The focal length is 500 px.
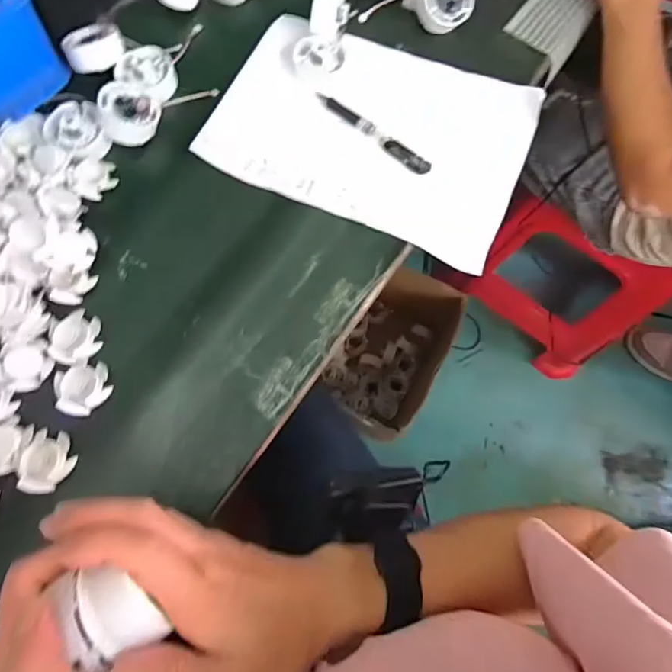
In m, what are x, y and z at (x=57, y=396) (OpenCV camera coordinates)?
(-0.214, 0.044, 0.382)

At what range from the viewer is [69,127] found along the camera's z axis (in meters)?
0.428

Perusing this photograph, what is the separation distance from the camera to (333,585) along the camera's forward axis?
294 millimetres

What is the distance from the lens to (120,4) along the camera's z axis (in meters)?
0.483

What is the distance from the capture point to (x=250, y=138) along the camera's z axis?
458mm

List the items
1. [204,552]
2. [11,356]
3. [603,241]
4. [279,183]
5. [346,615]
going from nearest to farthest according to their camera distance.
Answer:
[204,552] < [346,615] < [11,356] < [279,183] < [603,241]

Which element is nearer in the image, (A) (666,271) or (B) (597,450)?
(A) (666,271)

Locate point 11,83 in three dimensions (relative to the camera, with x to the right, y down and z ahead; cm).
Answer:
(-29.0, -22.5, 40.8)

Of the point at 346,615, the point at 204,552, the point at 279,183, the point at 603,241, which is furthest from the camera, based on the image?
the point at 603,241

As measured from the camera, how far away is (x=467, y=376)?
114.9cm

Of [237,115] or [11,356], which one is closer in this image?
[11,356]

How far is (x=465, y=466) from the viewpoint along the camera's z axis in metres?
1.124

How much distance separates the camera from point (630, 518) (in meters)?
1.100

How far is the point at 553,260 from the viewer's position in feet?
3.984

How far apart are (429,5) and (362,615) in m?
0.536

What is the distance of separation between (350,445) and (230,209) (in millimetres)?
320

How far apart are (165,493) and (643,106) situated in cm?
57.9

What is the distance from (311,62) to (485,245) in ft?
0.820

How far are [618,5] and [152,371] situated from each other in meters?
0.580

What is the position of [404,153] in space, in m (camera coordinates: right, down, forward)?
(0.065, -0.177, 0.462)

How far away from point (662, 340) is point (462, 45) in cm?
91.0

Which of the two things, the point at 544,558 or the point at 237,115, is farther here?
the point at 237,115

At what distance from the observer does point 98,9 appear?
48.2 centimetres
